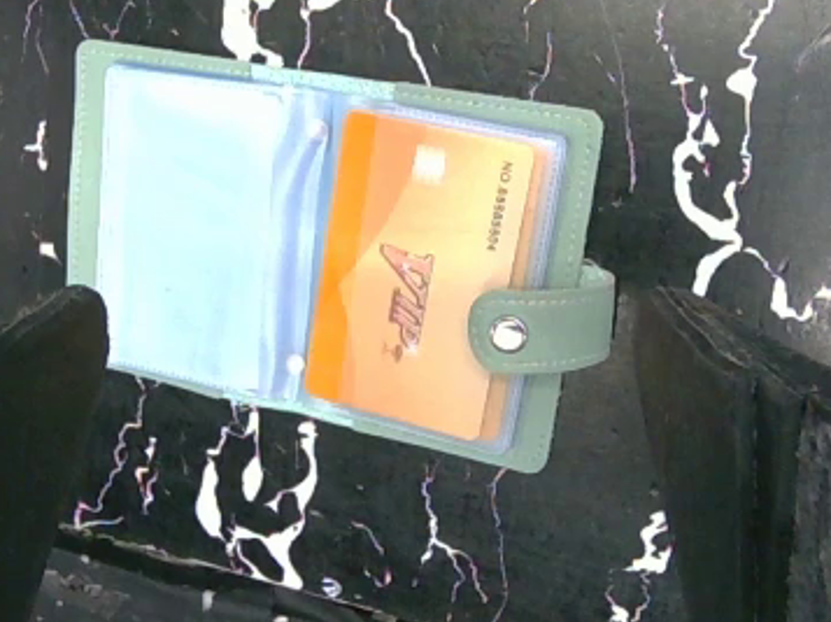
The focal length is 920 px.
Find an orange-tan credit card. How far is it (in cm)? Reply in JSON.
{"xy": [429, 199], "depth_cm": 25.2}
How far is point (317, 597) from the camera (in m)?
0.295
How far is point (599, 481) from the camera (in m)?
0.260
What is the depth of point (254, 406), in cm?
28.8
